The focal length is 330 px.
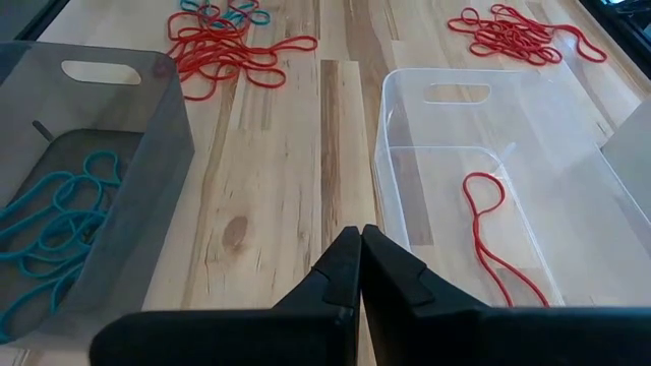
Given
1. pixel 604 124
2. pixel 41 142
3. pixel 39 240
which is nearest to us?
pixel 39 240

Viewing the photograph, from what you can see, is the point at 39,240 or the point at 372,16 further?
the point at 372,16

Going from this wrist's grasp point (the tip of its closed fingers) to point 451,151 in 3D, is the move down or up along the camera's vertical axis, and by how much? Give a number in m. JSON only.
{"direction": "up", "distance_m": 0.049}

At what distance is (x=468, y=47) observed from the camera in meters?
0.416

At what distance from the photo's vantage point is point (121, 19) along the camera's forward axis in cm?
39.3

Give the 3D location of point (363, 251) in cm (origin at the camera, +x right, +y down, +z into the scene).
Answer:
(0.8, 1.7, 8.5)

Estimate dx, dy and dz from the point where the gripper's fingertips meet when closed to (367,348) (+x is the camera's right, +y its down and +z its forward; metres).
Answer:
(0.013, 0.087, 0.102)

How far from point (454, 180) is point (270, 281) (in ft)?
0.586

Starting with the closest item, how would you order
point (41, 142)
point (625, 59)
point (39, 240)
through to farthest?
point (39, 240) → point (41, 142) → point (625, 59)

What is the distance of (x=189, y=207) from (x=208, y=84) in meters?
0.146

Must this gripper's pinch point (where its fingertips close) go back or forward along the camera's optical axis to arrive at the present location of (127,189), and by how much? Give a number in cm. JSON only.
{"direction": "forward", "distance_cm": 7.2}

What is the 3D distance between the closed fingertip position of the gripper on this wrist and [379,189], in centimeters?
17.6

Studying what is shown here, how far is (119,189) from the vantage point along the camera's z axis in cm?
17.4

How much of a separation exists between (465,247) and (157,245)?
22.7 centimetres

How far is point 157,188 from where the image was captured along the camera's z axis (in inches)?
8.60

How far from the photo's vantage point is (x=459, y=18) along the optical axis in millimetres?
453

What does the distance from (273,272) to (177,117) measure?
5.24 inches

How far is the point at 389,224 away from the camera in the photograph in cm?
26.3

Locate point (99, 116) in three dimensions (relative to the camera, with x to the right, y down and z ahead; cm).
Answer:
(-20.0, -5.8, 28.2)

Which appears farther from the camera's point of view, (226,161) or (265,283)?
(226,161)

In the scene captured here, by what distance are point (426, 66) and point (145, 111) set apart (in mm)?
299

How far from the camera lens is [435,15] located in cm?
45.4

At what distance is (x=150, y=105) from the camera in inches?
10.69

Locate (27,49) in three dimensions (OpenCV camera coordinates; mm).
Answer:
(-218, -96, 235)

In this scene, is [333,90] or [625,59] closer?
[333,90]

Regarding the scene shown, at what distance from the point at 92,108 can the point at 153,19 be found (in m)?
0.183

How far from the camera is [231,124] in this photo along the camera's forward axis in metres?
0.311
